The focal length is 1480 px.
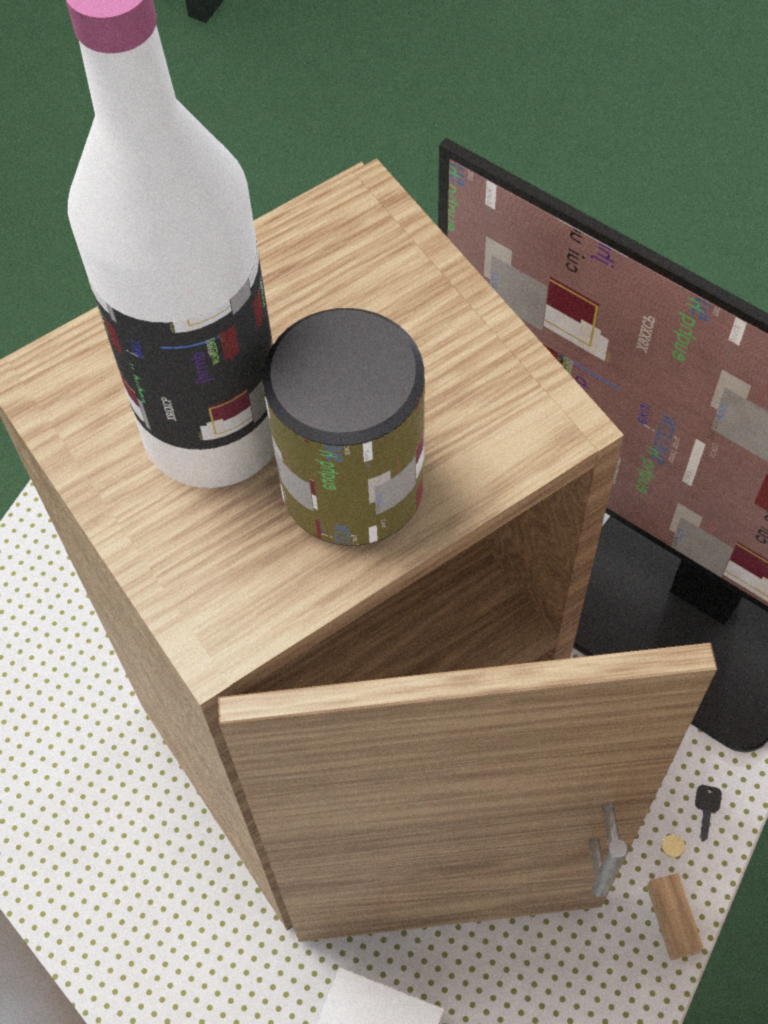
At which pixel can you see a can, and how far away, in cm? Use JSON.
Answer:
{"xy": [347, 424], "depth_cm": 65.7}

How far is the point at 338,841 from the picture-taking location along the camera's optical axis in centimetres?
92.0

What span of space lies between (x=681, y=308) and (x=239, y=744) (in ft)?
1.389

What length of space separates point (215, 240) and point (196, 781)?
24.90 inches

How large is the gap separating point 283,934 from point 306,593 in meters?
0.529

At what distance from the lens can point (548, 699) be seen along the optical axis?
0.730 meters

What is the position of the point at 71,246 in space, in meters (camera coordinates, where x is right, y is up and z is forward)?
(-0.482, 0.410, 2.282)

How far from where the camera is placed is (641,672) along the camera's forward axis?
717mm

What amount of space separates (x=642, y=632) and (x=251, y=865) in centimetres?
39.8

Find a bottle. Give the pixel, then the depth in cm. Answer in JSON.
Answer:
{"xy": [170, 256], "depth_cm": 60.1}

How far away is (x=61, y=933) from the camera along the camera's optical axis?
3.875ft

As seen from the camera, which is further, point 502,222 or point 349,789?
point 502,222

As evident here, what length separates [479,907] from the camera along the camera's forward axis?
44.50 inches

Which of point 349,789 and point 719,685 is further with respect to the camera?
point 719,685

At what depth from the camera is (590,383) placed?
109.7 centimetres

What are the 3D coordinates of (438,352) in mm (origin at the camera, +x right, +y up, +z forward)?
(30, 87, 805)

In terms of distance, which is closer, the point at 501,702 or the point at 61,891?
the point at 501,702

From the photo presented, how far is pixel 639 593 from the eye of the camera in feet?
4.250

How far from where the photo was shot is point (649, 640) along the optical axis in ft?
4.182
